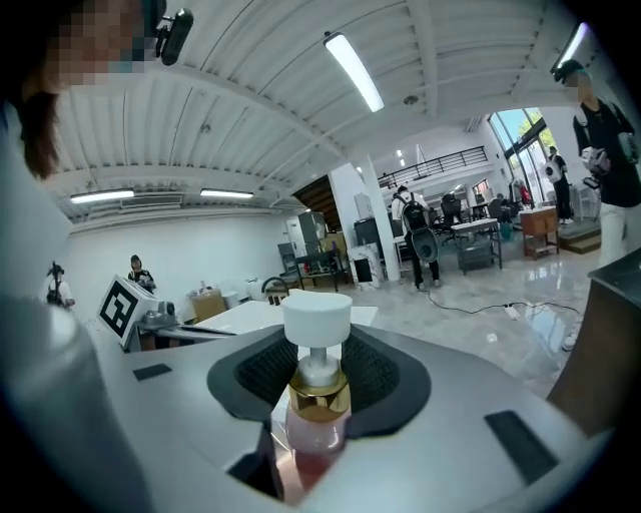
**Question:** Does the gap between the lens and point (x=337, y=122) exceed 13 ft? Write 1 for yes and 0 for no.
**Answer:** 0

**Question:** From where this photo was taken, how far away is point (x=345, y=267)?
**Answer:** Its depth is about 11.8 ft.

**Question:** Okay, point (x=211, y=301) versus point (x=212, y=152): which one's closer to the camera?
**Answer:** Point (x=212, y=152) is closest.

